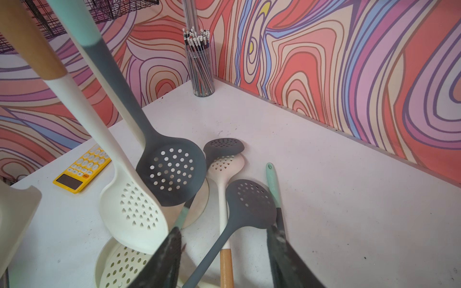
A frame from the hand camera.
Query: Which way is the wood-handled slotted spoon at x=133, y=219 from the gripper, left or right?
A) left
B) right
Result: A
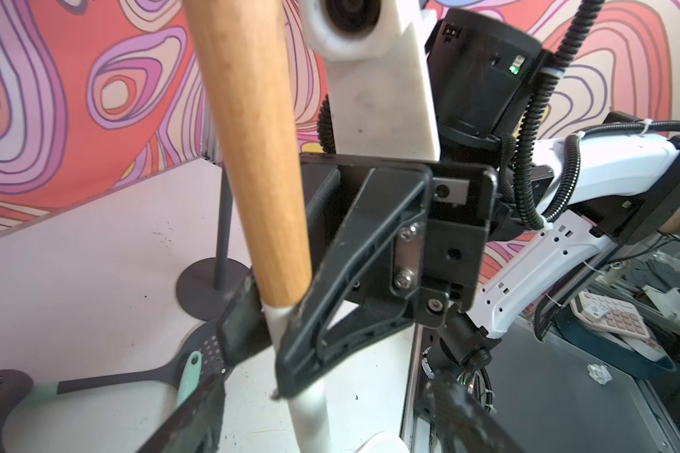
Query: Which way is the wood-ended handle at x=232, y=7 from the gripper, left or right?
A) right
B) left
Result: B
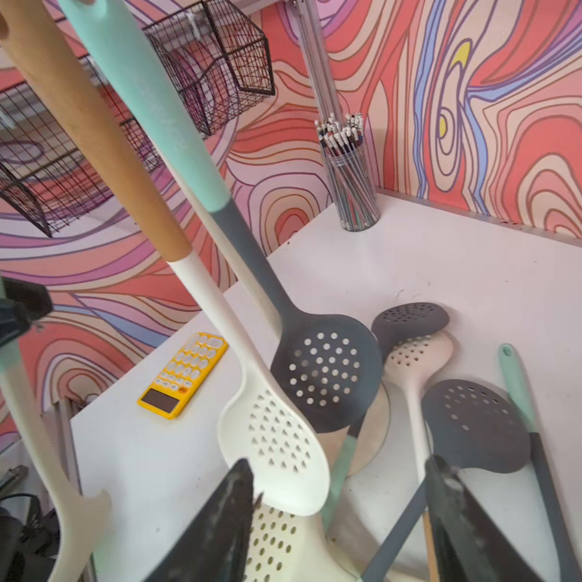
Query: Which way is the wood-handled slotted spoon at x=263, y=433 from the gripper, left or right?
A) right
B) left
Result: B
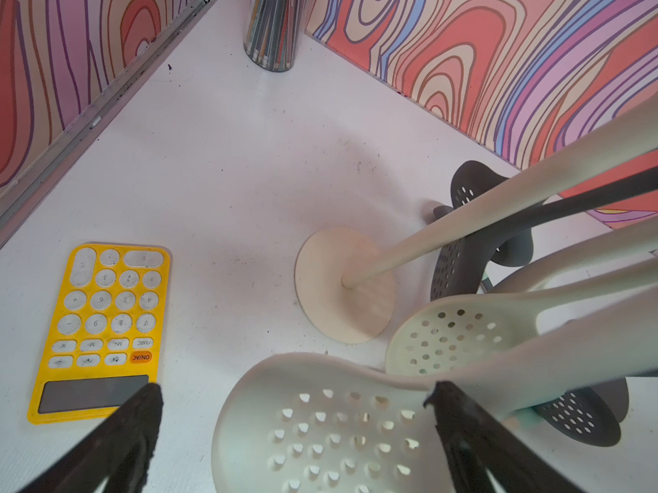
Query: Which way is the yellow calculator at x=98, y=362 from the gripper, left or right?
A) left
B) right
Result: A
